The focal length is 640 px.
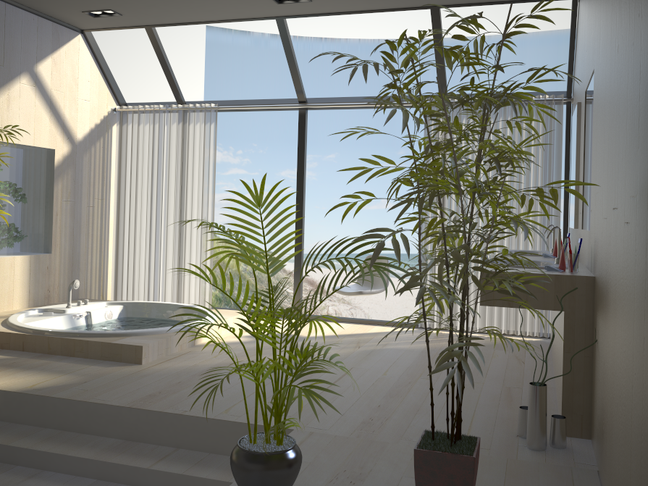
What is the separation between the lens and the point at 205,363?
14.5ft

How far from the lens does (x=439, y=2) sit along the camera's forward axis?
16.5 ft

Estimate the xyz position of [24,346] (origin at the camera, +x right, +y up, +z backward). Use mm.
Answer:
(-2114, -727, -4625)

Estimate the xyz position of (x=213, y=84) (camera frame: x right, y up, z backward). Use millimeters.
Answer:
(-2720, 3896, -15621)

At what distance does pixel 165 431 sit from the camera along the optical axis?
334 centimetres

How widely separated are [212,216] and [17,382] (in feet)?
9.62

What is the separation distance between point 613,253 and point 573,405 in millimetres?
1065

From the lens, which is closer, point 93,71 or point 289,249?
point 289,249

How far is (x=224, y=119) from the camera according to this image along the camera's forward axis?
15772 mm

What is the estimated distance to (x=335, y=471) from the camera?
2.63m

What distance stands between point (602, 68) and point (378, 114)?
13.6 metres

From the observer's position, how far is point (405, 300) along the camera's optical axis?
643 inches

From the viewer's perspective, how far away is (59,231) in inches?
240

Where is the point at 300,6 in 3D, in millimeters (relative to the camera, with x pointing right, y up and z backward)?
(-200, 1972, -5264)

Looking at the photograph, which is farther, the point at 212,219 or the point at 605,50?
the point at 212,219

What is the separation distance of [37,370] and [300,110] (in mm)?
3361

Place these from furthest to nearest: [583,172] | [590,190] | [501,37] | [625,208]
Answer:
[501,37] → [583,172] → [590,190] → [625,208]

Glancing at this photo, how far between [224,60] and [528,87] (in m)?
14.5

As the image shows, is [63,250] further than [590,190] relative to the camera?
Yes

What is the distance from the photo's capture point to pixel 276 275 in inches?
644

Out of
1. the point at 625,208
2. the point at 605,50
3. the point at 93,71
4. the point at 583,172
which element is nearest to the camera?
the point at 625,208

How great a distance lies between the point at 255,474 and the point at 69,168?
15.6 ft

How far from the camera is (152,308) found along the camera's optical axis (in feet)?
19.9
